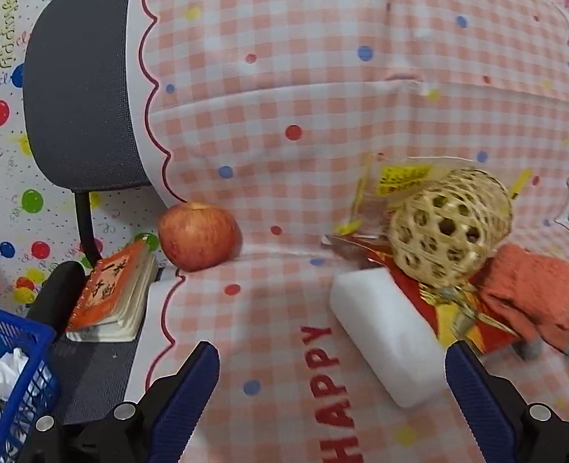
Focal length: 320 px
- If I'm looking through this camera, how far away is the apple at (197, 235)? No need to be exact.
- 295 millimetres
- How far does the white foam block at (385, 352) lie from the point of view of this shot? No need to be exact.
- 168 millimetres
- need distance the white foam block at (385, 352) to the woven bamboo basket at (451, 228)
No need to be exact.
- 90 millimetres
- I want to know how far the woven bamboo basket at (451, 228) is from the camera. No need to be exact.
- 185 millimetres
- How far off is the pink checked cloth at (327, 91) from whoever took this picture? No need to be exact.
- 263 millimetres
- Distance, the orange notebook at (115, 289) to the apple at (197, 235)? No need to be exact.
- 93 millimetres
- Is the spot at pixel (149, 193) nearer the camera than the orange notebook at (115, 289), or is it the reverse?
- the orange notebook at (115, 289)
- The spot at pixel (233, 380) vs the spot at pixel (190, 154), which is nearer the lens?
- the spot at pixel (233, 380)
